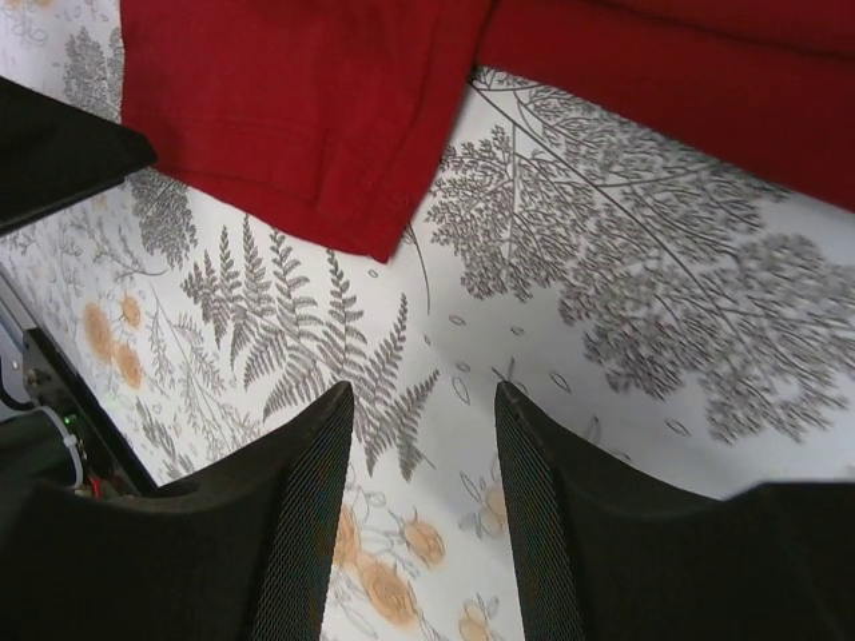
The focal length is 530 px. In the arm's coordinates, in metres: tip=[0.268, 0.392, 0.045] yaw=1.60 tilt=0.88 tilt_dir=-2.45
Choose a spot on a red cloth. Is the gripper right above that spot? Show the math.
Red cloth: pixel (767, 107)
Where the gripper would land: (472, 371)
Offset right in the picture ≈ 0.073 m
Offset up in the picture ≈ 0.072 m
Picture right, in the arm's axes = (cos(yaw), sin(yaw)) = (cos(1.60), sin(1.60)) = (-0.029, 1.000)
Picture up, in the arm's axes = (-sin(yaw), cos(yaw)) = (-1.000, -0.029)
Move = offset right · picture right + offset up · picture up = 0.073 · (-0.029, 1.000) + 0.072 · (-1.000, -0.029) = (-0.074, 0.071) m
Target = tip + move = (0.268, 0.392) + (-0.074, 0.071) = (0.194, 0.463) m
Distance to move = √((-0.074)² + 0.071²) = 0.103 m
Lined up (within 0.02 m)? 0.103 ≥ 0.02, so no
